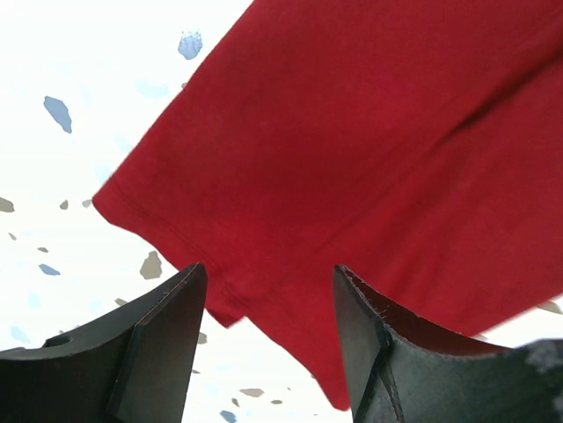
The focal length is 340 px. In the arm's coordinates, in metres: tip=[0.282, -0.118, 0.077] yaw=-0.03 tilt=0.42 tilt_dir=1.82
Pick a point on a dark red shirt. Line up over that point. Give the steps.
Dark red shirt: at (369, 159)
Where the gripper would land: (284, 212)
Gap right in the image ≈ 0.046 m
Gap up in the image ≈ 0.033 m
Image right, in the arm's axes = (cos(yaw), sin(yaw)) = (cos(-0.03), sin(-0.03)) = (1.000, -0.030)
Image up, in the arm's axes = (-sin(yaw), cos(yaw)) = (0.030, 1.000)
Move = gap right * image right + gap up * image up = 0.046 * (1.000, -0.030) + 0.033 * (0.030, 1.000) = (0.047, 0.032) m
Goal = tip + move = (0.282, -0.118) + (0.047, 0.032) = (0.329, -0.086) m
Length of the move = sqrt(0.047^2 + 0.032^2) = 0.057 m
Lined up before moving (within 0.02 m)? 0.057 >= 0.02, so no
